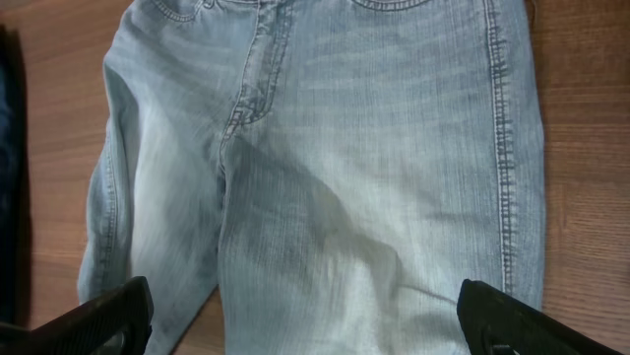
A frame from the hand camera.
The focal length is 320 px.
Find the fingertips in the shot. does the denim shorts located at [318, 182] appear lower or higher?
higher

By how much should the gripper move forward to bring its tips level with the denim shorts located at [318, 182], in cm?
18.4 centimeters

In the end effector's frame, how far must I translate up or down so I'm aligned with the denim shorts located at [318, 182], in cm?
down 5.2 centimeters

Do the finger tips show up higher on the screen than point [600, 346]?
yes

